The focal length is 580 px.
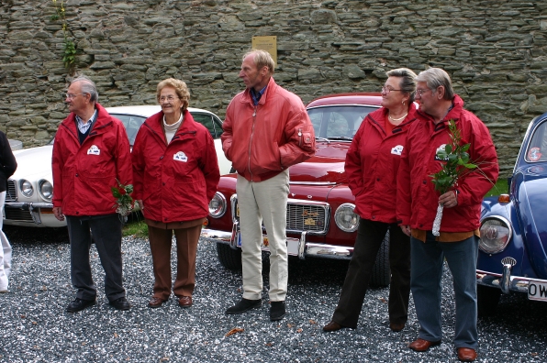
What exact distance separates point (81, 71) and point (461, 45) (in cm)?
742

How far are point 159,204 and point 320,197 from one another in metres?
1.29

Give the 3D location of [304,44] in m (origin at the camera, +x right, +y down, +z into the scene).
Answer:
(0.58, -2.57, 10.88)

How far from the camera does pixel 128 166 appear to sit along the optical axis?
438 cm

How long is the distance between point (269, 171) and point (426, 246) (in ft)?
3.94

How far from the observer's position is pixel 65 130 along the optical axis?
4.37 m

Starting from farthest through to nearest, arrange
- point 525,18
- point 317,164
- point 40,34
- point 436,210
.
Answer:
point 40,34 → point 525,18 → point 317,164 → point 436,210

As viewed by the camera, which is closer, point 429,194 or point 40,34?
point 429,194

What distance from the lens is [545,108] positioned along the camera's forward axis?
991 centimetres

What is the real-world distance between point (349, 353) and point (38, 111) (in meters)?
10.4

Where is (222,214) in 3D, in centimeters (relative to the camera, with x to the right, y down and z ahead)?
(-44, 28, 505)

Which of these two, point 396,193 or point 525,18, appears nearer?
point 396,193

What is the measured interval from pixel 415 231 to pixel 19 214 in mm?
4489

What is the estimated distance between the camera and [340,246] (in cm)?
463

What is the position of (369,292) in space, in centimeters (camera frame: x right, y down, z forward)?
(80, 94, 484)

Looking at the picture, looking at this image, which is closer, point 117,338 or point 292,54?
point 117,338

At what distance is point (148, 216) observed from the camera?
14.6ft

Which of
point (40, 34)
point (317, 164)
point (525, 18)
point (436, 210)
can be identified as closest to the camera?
point (436, 210)

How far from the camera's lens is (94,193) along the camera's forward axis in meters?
4.27

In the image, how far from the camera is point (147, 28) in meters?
11.6

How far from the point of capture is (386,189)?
3849 millimetres

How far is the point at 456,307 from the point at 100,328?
2.43 metres

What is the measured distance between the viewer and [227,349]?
371cm
